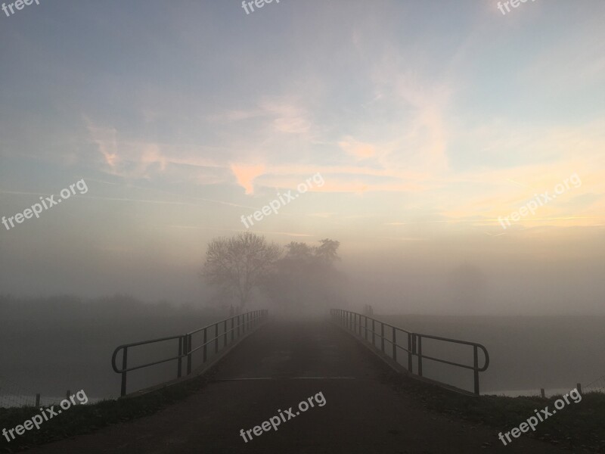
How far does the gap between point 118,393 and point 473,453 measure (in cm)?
2210

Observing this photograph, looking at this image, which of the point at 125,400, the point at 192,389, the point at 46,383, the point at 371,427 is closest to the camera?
the point at 371,427

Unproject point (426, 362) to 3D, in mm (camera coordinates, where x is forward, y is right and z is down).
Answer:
(31688, 8701, 9499)

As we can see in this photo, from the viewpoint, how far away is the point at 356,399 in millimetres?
9711

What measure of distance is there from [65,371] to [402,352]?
2294 cm

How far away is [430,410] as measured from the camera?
8.75 meters

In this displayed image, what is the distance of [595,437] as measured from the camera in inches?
272

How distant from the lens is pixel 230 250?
60.2 meters

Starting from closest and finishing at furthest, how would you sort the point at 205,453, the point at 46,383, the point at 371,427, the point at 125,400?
the point at 205,453 < the point at 371,427 < the point at 125,400 < the point at 46,383

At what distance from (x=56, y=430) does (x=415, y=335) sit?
345 inches

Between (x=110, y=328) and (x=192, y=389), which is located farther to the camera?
(x=110, y=328)

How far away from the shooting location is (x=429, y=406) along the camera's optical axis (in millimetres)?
9016

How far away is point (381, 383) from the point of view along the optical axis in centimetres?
1169

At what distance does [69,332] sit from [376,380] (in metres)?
36.9

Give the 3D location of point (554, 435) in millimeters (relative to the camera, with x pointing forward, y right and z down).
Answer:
(7098, 3975, 3284)

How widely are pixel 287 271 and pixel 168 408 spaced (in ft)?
211

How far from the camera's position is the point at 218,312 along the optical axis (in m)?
59.5

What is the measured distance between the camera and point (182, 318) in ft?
164

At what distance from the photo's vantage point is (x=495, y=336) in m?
39.9

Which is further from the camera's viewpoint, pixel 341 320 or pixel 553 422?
pixel 341 320

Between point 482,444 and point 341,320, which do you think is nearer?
point 482,444

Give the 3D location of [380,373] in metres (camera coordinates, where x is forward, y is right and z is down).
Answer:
(13.22, 2.28, 4.30)

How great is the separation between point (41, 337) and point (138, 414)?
35916mm
